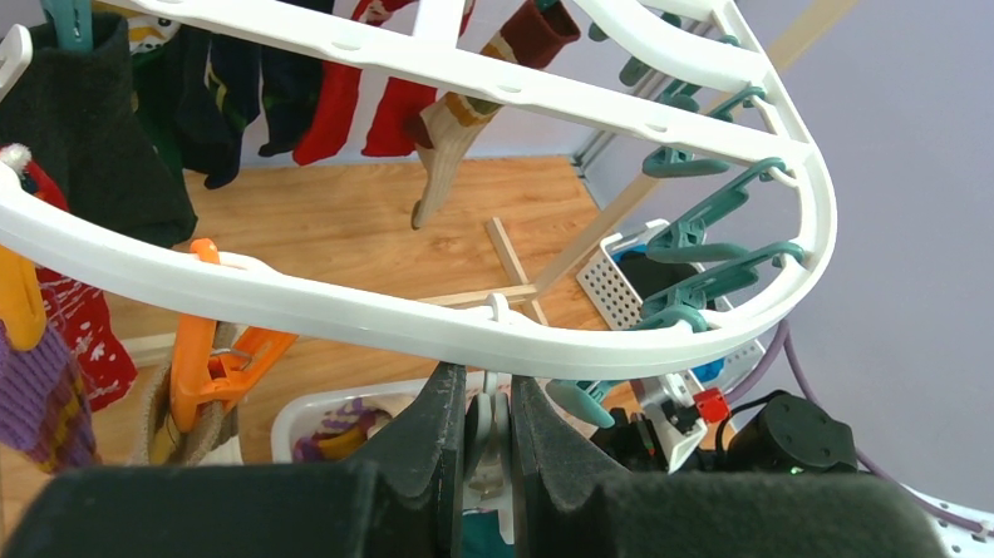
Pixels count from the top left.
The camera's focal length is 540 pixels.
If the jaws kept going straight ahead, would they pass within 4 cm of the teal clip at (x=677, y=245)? No
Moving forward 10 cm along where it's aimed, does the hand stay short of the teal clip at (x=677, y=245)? No
